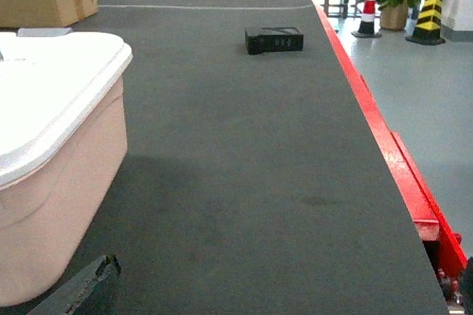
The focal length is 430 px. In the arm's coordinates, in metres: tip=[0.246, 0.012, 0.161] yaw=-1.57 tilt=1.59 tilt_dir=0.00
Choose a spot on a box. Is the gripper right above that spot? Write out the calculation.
Box: at (3, 238)
Spot straight below the gripper: below the picture
Error right in the picture ≈ -0.187 m
Error up in the picture ≈ 0.162 m
Picture right, in the arm's axes = (cos(yaw), sin(yaw)) = (cos(-1.57), sin(-1.57)) = (0.001, -1.000)
Picture up, in the arm's axes = (-sin(yaw), cos(yaw)) = (1.000, 0.001)
Move = error right × picture right + error up × picture up = -0.187 × (0.001, -1.000) + 0.162 × (1.000, 0.001) = (0.162, 0.187) m
Target = tip + move = (0.246, 0.012) + (0.162, 0.187) = (0.408, 0.199) m
Length of the move = √(0.162² + 0.187²) = 0.247 m
Lined up (within 0.02 m)? 0.247 ≥ 0.02, so no
